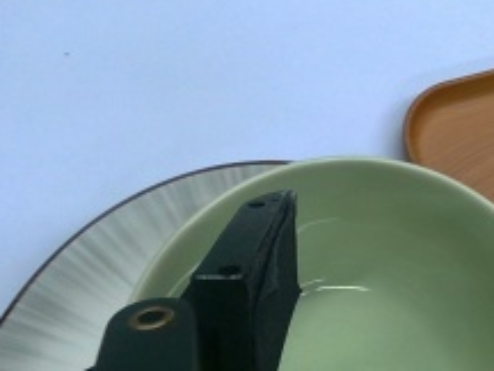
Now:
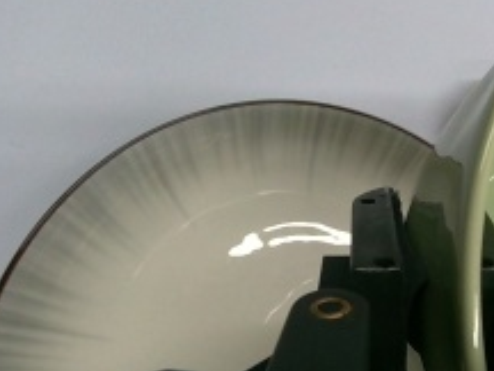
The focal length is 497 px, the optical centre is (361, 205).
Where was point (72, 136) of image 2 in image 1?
[40, 243]
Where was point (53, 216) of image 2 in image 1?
[6, 323]
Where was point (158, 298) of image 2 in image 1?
out of view
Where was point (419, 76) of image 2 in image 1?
[359, 105]
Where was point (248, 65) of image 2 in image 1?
[189, 139]
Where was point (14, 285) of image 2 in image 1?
out of view
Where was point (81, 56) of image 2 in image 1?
[40, 170]
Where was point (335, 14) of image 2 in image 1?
[266, 69]
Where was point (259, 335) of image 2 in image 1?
out of view
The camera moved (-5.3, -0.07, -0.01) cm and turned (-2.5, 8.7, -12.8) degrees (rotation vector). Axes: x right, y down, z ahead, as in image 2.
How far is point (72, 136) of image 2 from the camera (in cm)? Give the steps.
Same point in image 1: (40, 243)
Lens distortion: small
Without the rotation = (40, 243) rotated by (2.5, -8.7, 12.8) degrees = (-77, 135)
Disparity in x = -77 − 72 = -149 px
Pixels from centre = -77 − 361 = -438 px
Depth = (focal length × move right − pixels from centre × move ahead) ÷ disparity = (497 × (-5.3) − (-438) × (-0.01)) ÷ (-149) = (-2634.1 − 4.38) ÷ (-149) = -2638.48 ÷ (-149) = 17.7 cm
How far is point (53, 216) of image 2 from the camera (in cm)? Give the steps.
Same point in image 1: (6, 323)
Lens distortion: small
Without the rotation = (6, 323) rotated by (2.5, -8.7, 12.8) degrees = (-138, 214)
Disparity in x = -138 − 53 = -191 px
Pixels from centre = -138 − 361 = -499 px
Depth = (focal length × move right − pixels from centre × move ahead) ÷ disparity = (497 × (-5.3) − (-499) × (-0.01)) ÷ (-191) = (-2634.1 − 4.99) ÷ (-191) = -2639.09 ÷ (-191) = 13.8 cm
